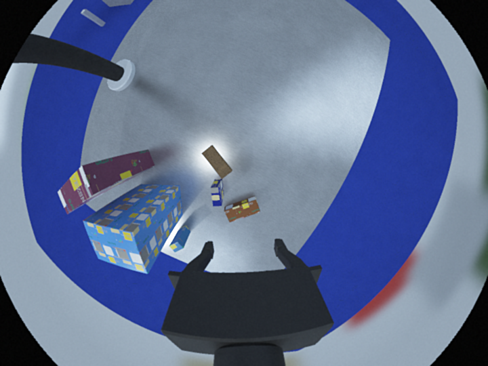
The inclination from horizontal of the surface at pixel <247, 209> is 0°.
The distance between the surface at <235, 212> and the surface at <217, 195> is 3.1 inches.
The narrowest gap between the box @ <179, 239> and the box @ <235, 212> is 4.6 inches.
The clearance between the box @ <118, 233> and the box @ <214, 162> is 3.8 inches.
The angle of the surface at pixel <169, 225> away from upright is 0°.
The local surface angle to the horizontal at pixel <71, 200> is 0°.
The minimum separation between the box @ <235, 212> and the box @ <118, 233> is 4.4 inches.
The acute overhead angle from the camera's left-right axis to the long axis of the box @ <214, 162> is 53°.
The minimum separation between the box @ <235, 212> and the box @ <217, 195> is 1.1 inches.
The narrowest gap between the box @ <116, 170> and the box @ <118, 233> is 1.0 inches.
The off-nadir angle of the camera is 16°.
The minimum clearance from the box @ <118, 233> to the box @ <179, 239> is 1.3 inches.
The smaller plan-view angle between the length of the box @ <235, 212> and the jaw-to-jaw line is 18°.
